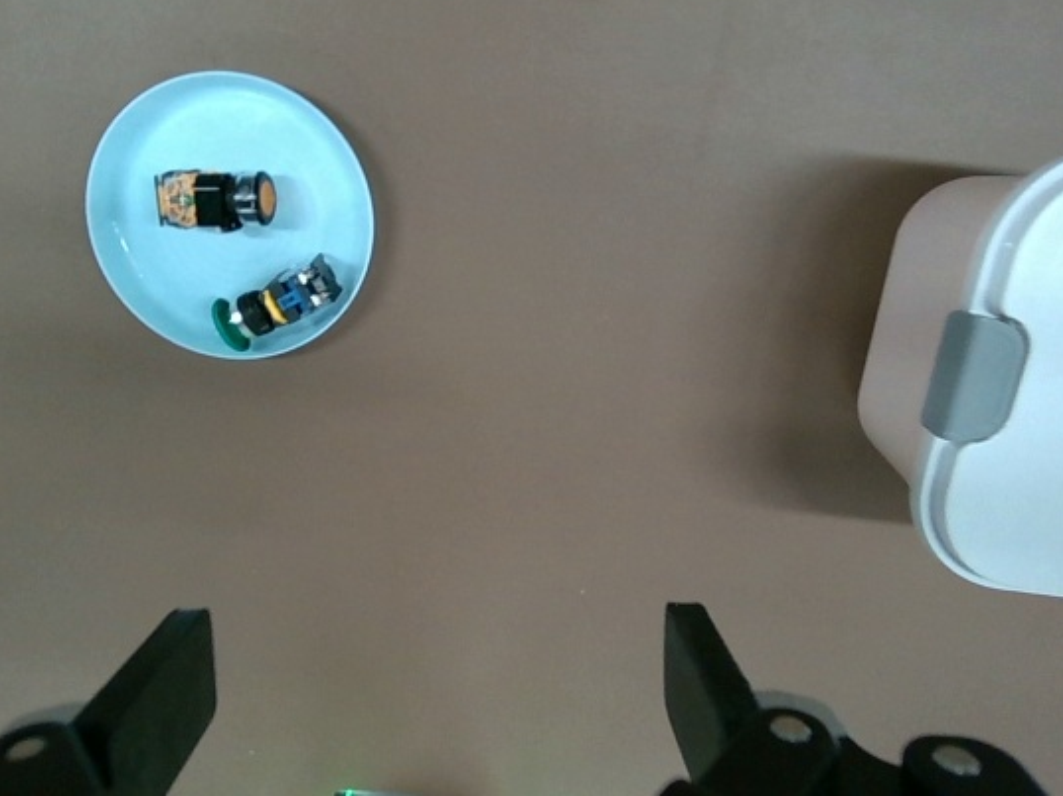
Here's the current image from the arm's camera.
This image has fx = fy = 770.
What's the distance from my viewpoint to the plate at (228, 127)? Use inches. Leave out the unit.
19.4

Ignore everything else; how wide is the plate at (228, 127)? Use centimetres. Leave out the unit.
18.6

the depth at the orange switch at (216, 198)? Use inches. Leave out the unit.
18.6

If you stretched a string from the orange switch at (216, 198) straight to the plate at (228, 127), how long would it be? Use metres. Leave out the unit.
0.053

